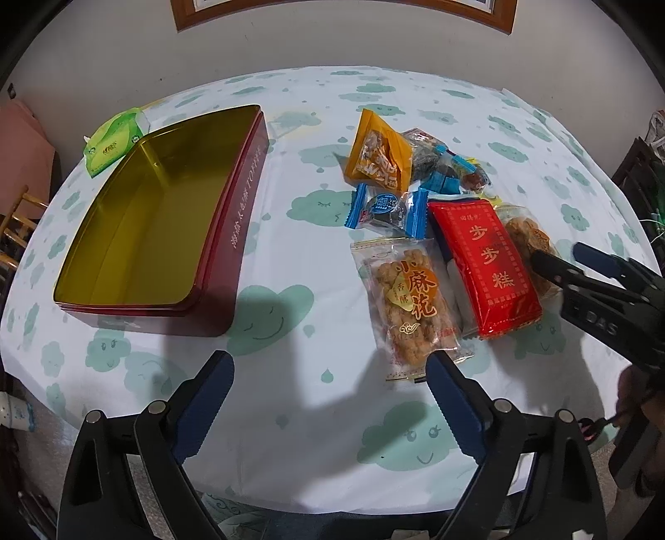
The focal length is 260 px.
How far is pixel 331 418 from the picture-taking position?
0.134 meters

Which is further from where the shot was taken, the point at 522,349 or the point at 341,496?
the point at 522,349

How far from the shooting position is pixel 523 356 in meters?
0.142

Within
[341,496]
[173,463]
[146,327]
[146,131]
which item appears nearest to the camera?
[173,463]

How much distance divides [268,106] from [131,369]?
1.253ft

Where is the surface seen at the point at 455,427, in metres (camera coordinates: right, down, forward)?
(0.045, 0.053, 0.074)

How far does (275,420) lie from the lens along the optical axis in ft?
0.438

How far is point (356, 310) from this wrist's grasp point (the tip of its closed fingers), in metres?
0.042

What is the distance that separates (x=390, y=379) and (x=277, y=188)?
0.185 m

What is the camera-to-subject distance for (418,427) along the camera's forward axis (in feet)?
0.420

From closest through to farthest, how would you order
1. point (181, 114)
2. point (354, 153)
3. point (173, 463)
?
point (173, 463) < point (354, 153) < point (181, 114)

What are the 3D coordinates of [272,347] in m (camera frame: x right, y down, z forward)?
(-0.036, 0.041, 0.155)

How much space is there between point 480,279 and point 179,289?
0.215 m

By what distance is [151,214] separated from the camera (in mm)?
218

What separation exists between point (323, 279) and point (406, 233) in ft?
0.225

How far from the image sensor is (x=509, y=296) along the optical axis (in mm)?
133

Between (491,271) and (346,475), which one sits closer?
(346,475)

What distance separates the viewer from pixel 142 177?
0.790ft

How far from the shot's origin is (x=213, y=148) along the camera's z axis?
0.262 metres

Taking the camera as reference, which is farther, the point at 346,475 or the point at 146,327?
the point at 146,327

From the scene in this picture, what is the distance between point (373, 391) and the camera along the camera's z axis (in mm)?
140

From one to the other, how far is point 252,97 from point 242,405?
1.489ft

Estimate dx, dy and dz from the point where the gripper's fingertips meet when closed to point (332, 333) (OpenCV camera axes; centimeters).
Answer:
(0.1, -0.3, 2.8)

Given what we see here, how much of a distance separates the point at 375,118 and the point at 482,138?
0.709 feet

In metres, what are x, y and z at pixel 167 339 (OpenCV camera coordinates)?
(-0.120, 0.042, 0.157)

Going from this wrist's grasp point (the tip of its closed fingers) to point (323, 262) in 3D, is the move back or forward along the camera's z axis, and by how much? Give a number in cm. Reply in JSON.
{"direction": "forward", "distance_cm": 5.2}

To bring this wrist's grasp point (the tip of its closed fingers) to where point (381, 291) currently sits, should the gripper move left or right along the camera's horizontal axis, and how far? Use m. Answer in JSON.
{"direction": "right", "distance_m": 0.031}
